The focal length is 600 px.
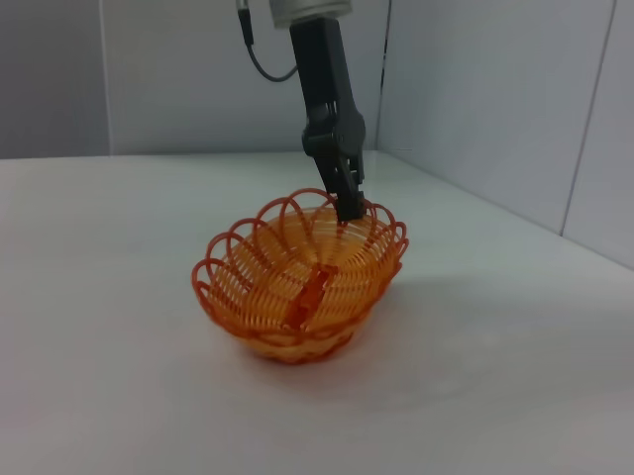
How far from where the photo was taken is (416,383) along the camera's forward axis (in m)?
0.360

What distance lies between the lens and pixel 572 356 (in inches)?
15.84

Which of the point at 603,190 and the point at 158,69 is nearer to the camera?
the point at 603,190

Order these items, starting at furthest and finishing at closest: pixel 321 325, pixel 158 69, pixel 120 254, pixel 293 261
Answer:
pixel 158 69 > pixel 120 254 > pixel 293 261 > pixel 321 325

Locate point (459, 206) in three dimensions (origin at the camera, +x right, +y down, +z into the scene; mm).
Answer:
(159, -38, 704)

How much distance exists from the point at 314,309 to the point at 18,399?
0.583ft

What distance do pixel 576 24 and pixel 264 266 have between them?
1.317ft

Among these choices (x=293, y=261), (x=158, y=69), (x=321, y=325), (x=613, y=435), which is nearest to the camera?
(x=613, y=435)

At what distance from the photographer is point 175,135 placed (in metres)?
0.851

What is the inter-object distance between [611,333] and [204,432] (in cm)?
29.9

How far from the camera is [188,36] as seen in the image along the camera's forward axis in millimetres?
812

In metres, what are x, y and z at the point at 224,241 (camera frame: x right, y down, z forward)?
(-0.090, 0.003, 0.547)

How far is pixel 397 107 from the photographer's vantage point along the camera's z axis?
2.955ft

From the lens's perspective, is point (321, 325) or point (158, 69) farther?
point (158, 69)

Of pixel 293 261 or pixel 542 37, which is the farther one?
pixel 542 37

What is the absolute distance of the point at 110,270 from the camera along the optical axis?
0.476 m

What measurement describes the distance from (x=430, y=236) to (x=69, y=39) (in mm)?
552

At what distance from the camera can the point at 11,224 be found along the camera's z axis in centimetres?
55.1

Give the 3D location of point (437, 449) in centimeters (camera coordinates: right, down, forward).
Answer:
(5.8, 10.7, 30.7)

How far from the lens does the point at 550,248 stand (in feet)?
1.945

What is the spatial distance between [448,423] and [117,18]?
67.7 cm

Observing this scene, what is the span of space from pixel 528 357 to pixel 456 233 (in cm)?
23.6

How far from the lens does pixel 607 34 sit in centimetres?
55.9
